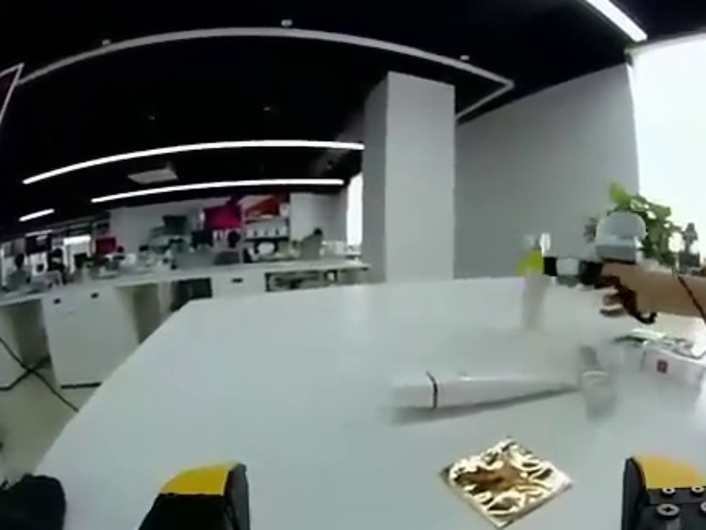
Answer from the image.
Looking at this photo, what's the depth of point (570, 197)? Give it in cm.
253.5 cm.
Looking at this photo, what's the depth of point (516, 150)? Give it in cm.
319.7 cm.
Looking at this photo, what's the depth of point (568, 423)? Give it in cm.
22.4 cm.
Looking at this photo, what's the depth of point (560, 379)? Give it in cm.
28.5 cm.
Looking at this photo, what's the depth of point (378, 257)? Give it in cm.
315.6 cm.
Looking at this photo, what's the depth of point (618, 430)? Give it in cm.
19.5 cm.
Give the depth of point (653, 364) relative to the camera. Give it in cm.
27.8 cm.
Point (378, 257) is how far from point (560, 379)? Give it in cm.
287.7 cm.
